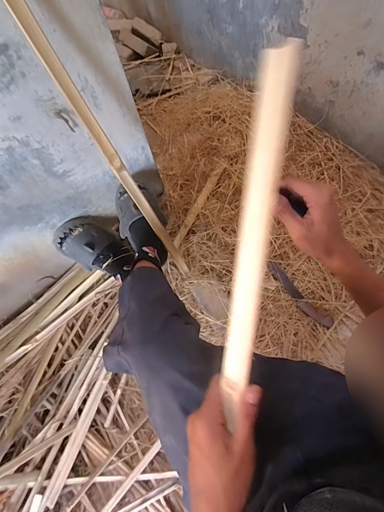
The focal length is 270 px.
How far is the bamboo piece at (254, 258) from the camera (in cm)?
27.7
